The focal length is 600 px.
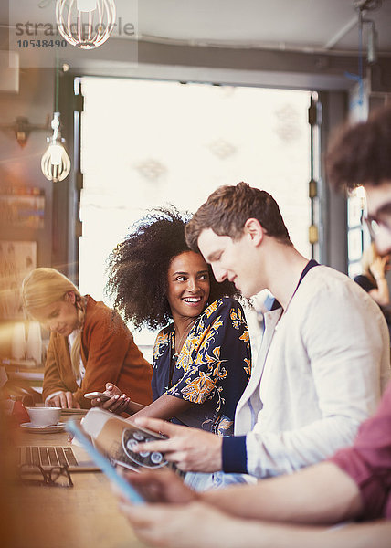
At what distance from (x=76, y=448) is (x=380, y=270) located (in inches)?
120

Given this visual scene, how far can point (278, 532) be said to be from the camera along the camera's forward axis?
0.62 meters

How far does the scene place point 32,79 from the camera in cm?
367

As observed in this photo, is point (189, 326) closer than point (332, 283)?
No

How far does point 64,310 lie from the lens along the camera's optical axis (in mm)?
2787

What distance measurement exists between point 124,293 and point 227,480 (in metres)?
1.10

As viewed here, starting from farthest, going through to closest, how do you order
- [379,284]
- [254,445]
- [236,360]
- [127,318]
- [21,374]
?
1. [379,284]
2. [127,318]
3. [236,360]
4. [21,374]
5. [254,445]

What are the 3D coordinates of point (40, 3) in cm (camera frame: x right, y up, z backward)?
(-91, 159, -354)

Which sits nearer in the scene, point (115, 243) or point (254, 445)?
point (254, 445)

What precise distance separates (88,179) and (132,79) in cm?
83

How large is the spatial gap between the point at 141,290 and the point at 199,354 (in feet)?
1.65

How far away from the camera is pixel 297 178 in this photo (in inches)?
188

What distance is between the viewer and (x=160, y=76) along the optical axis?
4.49m

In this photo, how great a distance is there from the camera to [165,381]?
194cm

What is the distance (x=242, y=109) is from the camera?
4668 millimetres

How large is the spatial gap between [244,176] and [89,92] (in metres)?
1.32

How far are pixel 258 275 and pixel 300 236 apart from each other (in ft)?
11.8

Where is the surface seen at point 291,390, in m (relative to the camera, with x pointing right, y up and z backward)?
(0.17, -0.21, -1.09)

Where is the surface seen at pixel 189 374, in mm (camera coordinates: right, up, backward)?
(-17, -280, -1685)

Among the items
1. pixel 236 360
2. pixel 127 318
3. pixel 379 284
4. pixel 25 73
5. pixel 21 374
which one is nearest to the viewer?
pixel 21 374

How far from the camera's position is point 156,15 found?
3.94 m

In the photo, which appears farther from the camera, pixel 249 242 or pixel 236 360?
pixel 236 360

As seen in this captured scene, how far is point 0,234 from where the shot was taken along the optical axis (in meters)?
0.74
